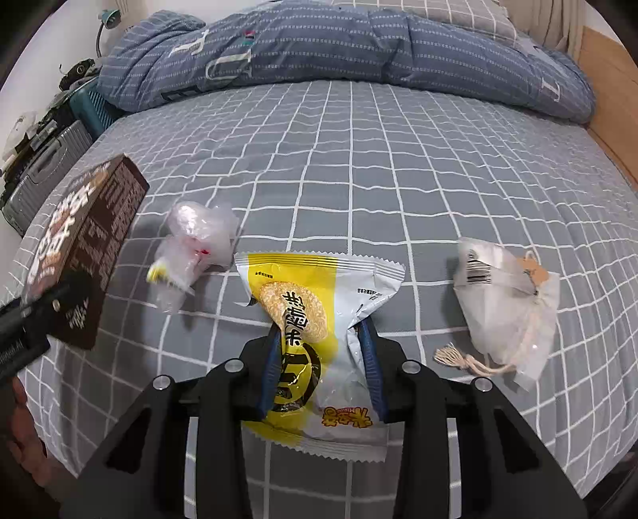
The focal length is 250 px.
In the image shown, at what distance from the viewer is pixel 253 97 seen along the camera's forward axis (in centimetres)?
46.2

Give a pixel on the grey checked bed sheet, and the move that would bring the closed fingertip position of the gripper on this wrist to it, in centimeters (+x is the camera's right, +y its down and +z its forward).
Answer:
(359, 159), offset (3.9, -15.5, 14.2)

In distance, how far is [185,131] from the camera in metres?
0.388

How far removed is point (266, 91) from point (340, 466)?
65.9 centimetres

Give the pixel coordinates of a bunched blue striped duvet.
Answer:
(319,48)

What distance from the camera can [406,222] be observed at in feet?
0.681

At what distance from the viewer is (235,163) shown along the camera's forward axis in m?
0.284

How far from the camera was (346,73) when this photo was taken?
0.475m

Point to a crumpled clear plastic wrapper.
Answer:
[195, 248]

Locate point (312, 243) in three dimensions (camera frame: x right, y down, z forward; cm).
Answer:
(-1.0, -1.3, 19.7)

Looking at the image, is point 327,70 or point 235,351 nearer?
point 235,351

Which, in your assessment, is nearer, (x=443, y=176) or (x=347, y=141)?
(x=443, y=176)

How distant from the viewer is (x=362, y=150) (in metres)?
0.285

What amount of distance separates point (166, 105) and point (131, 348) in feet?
2.534

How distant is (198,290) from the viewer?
0.588ft

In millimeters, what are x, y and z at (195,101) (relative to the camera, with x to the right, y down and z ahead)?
(-364, -448, 515)

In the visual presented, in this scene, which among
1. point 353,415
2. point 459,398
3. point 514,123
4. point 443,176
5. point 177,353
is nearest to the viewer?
point 459,398

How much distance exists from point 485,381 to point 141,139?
683 millimetres

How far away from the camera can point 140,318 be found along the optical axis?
16.3cm

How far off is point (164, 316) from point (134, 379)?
0.062 m
